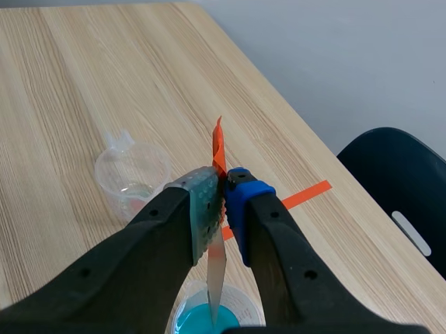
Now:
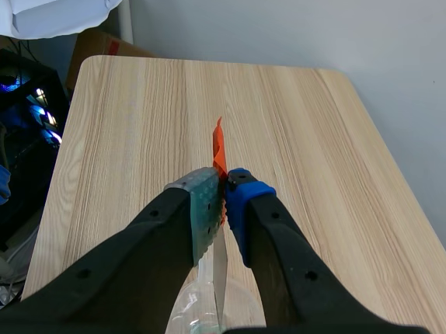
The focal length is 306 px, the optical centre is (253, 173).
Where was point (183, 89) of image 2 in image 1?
[48, 33]
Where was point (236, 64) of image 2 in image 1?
[95, 6]
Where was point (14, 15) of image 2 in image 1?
out of view
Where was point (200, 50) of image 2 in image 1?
[52, 3]
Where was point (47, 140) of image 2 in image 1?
out of view
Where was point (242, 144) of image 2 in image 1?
[121, 69]
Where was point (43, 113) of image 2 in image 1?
out of view
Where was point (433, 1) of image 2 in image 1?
out of view
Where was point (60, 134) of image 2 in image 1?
out of view
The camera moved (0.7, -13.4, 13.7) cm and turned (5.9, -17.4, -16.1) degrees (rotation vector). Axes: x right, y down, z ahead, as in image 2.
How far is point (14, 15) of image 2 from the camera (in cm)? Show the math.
Same point in image 1: out of view, so can't triangulate
Estimated depth ≈ 55.4 cm
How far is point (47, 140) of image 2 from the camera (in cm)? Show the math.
Same point in image 1: out of view, so can't triangulate
Estimated depth ≈ 105.3 cm
